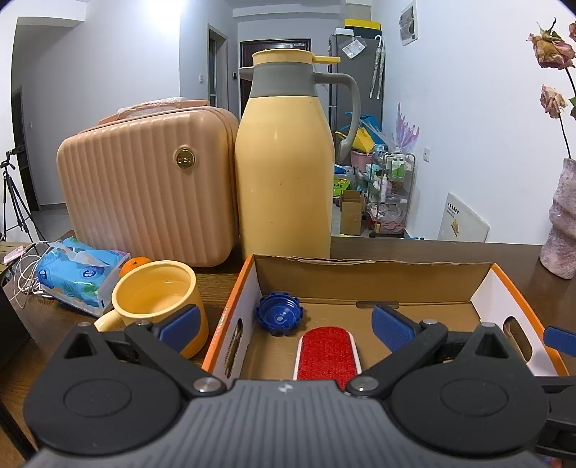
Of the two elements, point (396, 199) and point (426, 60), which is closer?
point (426, 60)

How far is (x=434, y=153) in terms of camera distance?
56.79 inches

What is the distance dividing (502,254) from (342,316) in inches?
16.08

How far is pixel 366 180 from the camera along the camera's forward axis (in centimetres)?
225.2

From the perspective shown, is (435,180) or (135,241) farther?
(435,180)

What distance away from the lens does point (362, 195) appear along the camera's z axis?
2.300m

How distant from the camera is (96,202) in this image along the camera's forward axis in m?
0.340

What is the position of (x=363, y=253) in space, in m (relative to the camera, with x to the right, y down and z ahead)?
(0.131, 0.023, 0.447)

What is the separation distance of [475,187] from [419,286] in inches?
41.50

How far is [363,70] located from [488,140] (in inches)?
77.07

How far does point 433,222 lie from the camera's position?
148.6cm

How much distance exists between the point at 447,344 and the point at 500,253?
531mm

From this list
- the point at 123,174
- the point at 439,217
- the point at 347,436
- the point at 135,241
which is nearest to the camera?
the point at 347,436

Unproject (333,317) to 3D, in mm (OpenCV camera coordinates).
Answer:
(57, 95, 317)

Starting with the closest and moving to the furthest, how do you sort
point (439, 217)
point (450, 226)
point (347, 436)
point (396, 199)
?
point (347, 436) → point (450, 226) → point (439, 217) → point (396, 199)

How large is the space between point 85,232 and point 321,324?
0.405 m

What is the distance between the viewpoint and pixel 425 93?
4.768 ft

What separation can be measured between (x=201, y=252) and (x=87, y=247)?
188 mm

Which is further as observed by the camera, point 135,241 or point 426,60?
point 426,60

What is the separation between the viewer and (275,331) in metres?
0.288

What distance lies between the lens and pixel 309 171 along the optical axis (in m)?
0.327

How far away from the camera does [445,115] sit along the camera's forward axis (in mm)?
1241

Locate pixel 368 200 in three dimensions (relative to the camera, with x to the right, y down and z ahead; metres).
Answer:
(0.678, -0.328, 2.139)
